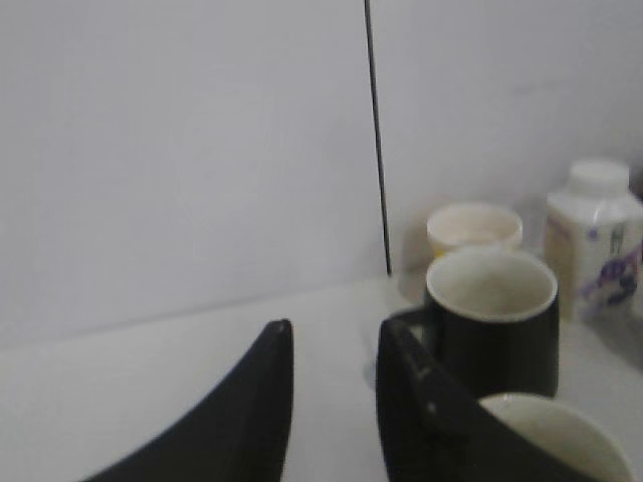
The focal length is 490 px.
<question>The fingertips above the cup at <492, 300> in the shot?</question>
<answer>no</answer>
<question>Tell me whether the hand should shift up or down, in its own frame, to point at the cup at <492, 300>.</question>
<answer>down</answer>
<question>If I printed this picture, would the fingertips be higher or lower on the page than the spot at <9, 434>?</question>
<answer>higher</answer>
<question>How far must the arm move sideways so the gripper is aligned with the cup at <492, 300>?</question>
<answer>12.1 centimetres right</answer>
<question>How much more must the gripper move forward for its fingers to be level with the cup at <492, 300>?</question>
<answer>22.0 centimetres</answer>
